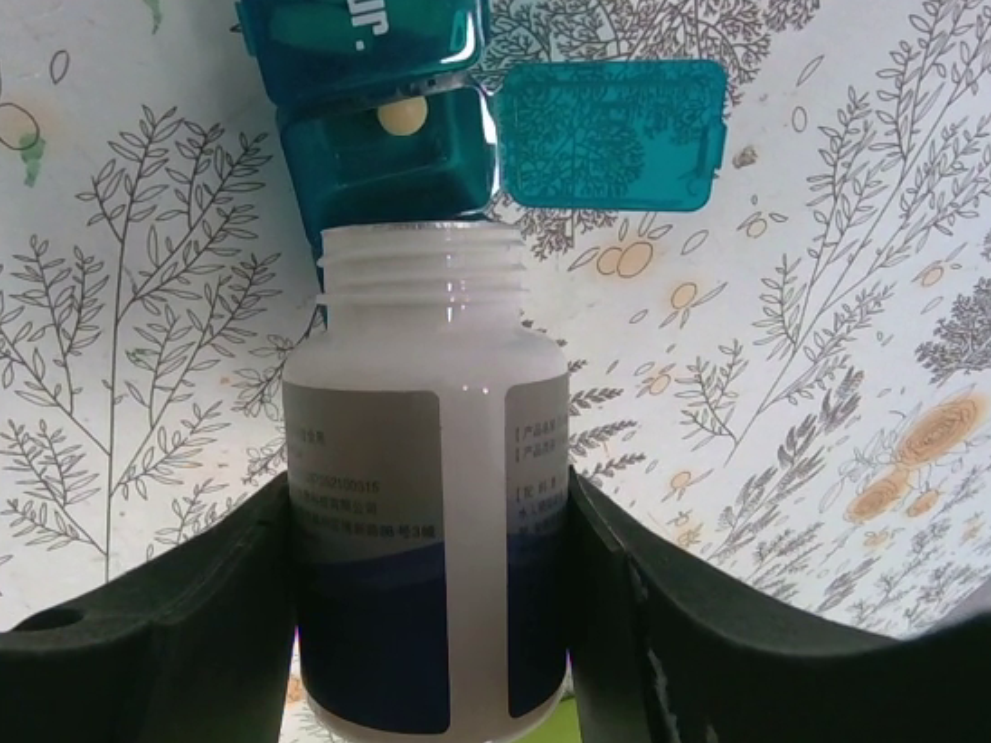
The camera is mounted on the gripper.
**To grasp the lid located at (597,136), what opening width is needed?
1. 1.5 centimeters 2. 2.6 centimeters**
2

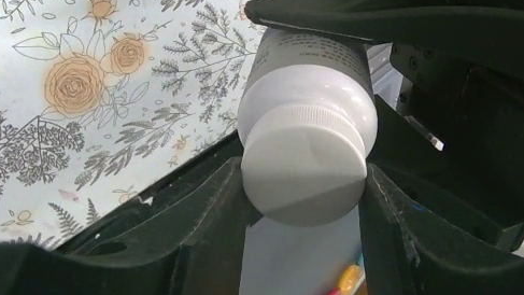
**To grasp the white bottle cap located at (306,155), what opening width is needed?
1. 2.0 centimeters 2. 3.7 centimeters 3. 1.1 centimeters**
2

